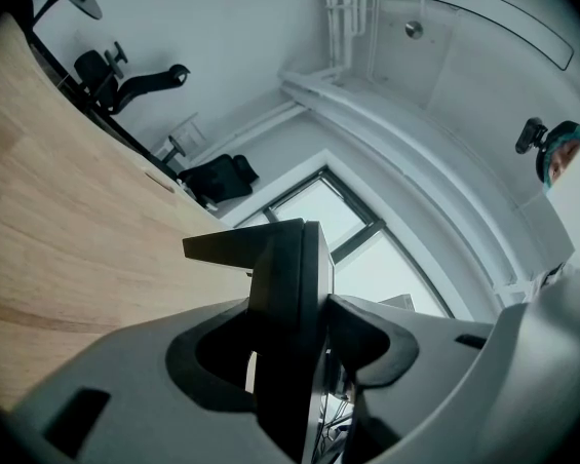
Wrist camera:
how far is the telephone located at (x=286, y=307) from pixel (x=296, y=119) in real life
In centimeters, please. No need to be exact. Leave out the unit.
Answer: 234
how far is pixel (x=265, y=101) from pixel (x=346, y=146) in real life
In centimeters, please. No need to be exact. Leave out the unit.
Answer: 129
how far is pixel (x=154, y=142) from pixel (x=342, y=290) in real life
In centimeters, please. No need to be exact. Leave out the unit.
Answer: 265
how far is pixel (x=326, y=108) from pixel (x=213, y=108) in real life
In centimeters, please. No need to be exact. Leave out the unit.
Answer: 134
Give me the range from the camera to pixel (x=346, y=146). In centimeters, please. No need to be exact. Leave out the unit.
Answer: 151
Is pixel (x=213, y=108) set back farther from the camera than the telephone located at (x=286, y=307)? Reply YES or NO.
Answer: YES
